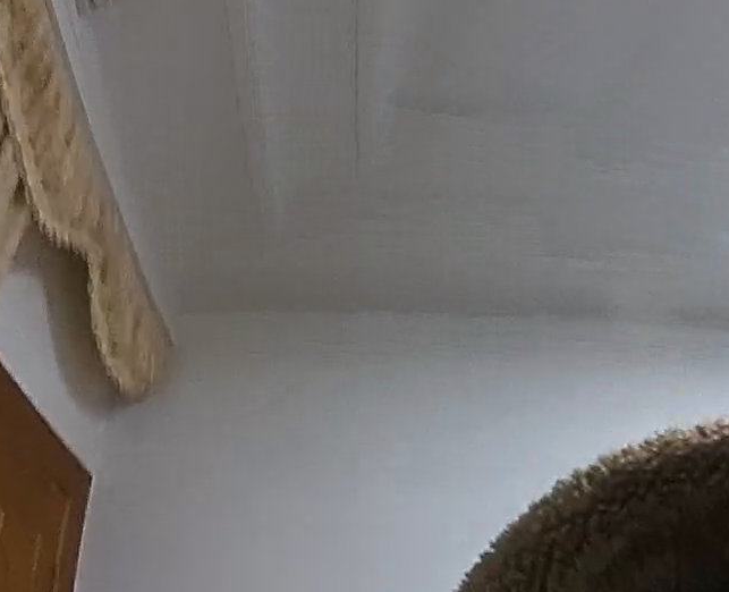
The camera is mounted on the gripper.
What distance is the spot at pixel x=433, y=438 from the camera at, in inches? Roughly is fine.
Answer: around 85 inches
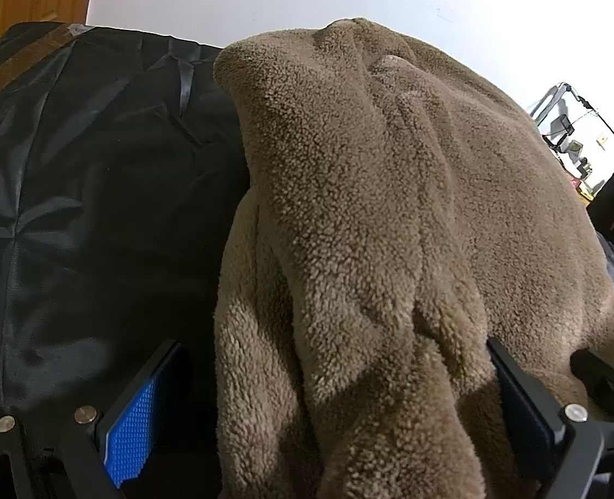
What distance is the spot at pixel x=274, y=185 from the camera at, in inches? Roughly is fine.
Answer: around 4 inches
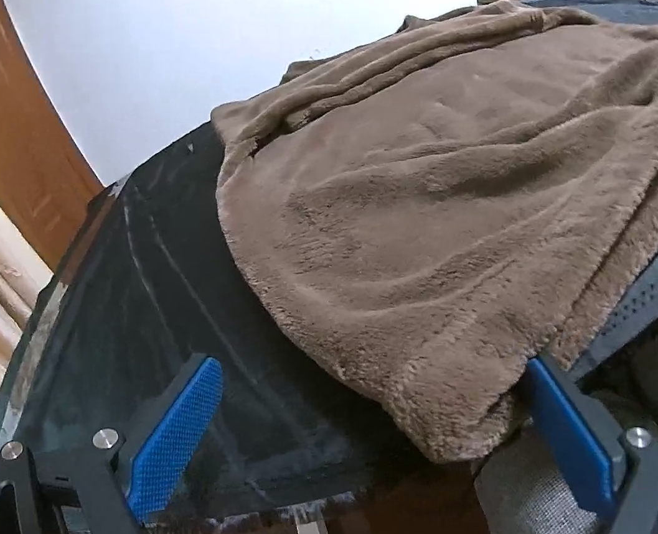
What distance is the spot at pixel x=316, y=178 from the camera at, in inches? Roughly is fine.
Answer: around 11 inches
